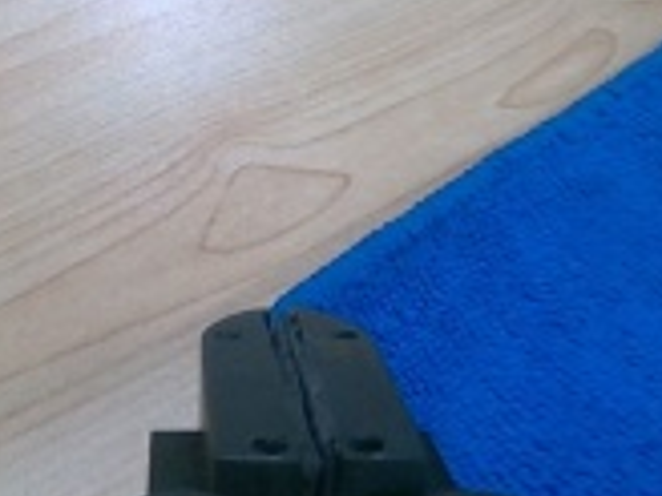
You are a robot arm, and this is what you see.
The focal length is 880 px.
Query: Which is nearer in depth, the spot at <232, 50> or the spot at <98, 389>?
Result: spot at <98, 389>
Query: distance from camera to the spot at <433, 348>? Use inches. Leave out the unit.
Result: 5.0
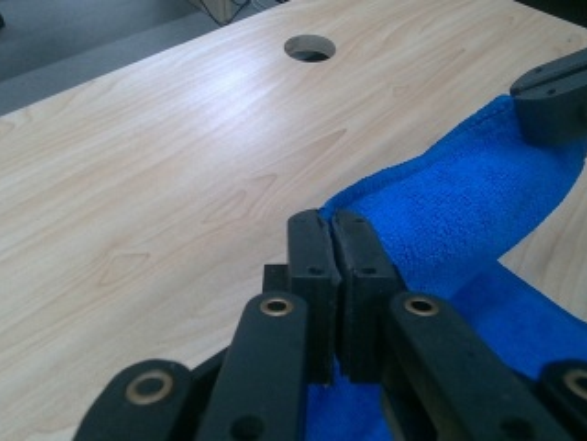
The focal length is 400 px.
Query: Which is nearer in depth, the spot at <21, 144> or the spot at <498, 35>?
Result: spot at <21, 144>
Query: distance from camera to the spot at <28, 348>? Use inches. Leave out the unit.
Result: 7.8
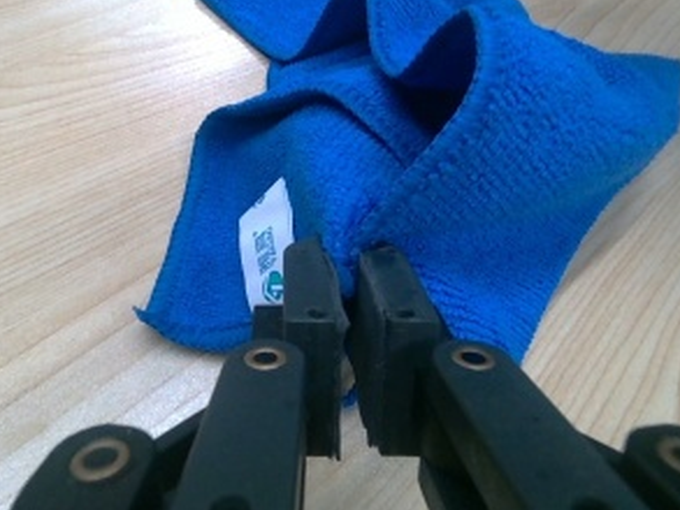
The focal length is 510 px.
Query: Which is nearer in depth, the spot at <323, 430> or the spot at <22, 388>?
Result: spot at <323, 430>
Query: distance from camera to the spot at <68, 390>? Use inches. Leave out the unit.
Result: 4.9
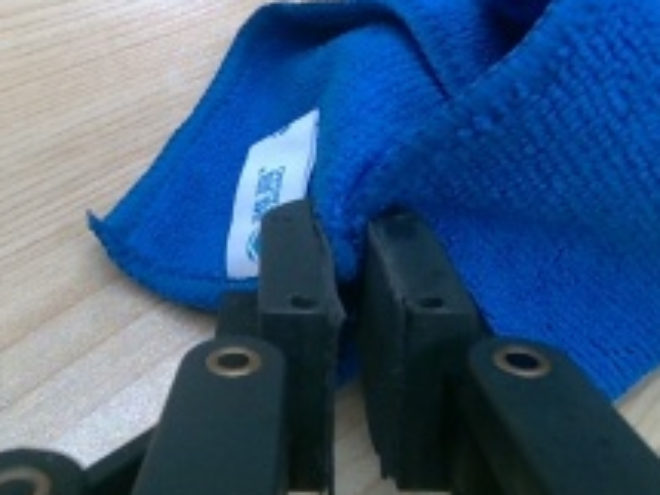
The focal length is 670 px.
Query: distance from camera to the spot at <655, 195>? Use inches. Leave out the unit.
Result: 5.1
